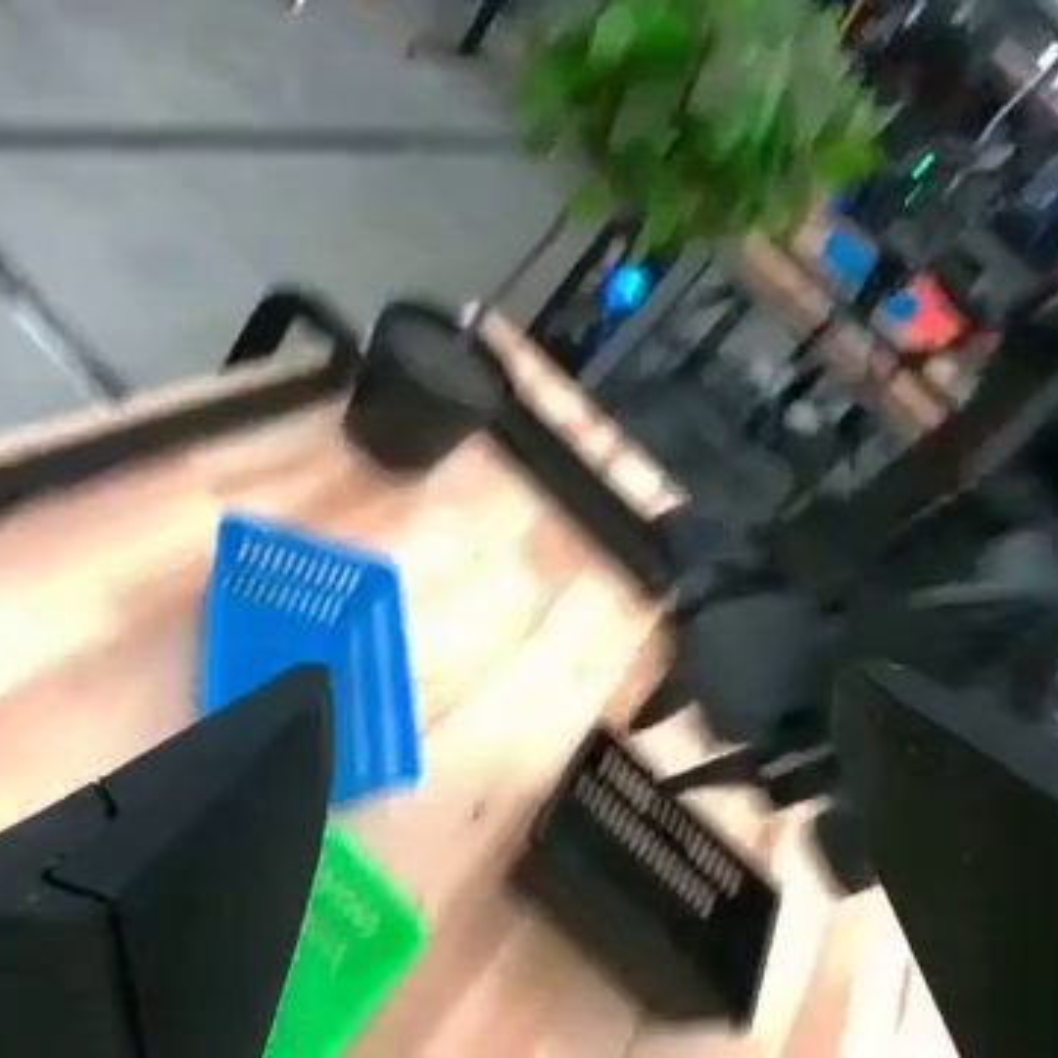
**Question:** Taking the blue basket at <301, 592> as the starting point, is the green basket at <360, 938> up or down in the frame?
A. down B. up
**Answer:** A. down

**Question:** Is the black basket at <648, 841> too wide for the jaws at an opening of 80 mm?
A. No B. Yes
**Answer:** B. Yes

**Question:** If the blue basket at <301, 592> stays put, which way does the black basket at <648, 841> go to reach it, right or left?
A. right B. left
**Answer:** B. left

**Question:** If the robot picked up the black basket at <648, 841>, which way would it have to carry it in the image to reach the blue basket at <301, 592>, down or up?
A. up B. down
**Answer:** A. up

